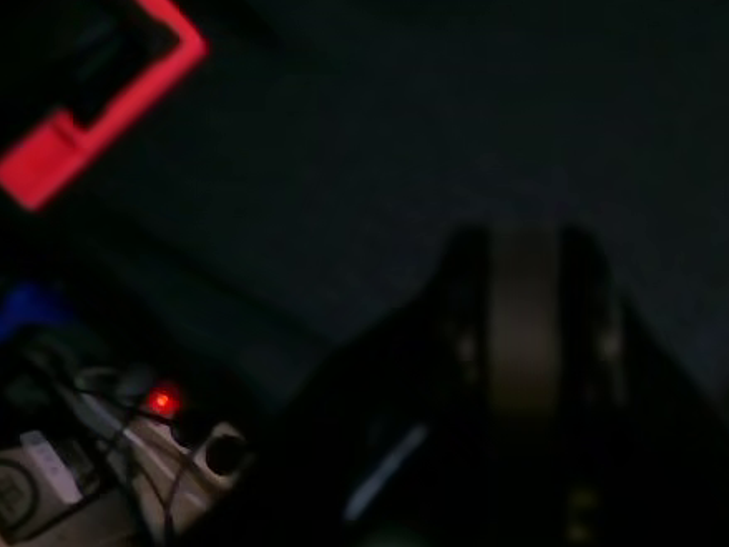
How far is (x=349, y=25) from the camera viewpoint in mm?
225

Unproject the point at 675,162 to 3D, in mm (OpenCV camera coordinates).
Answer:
(78, -28, 220)

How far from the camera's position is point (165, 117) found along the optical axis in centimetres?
22.2

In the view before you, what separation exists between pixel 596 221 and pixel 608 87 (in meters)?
0.03

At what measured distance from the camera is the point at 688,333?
0.705ft

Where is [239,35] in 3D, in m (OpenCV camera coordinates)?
(-0.028, -0.055, 0.224)

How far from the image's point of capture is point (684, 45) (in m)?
0.22

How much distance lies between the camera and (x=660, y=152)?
0.22 metres

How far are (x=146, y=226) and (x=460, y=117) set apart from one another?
0.256 feet

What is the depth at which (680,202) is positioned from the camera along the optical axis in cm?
21.9

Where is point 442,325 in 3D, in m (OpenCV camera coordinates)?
(0.008, 0.005, 0.089)

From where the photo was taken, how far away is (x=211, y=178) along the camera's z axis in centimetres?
22.1

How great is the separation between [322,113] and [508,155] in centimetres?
4.6

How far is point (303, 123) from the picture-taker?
222 millimetres

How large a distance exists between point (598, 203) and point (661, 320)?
33 mm

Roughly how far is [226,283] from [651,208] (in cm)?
10.4

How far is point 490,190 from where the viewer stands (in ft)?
0.72

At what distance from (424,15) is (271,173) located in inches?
2.11
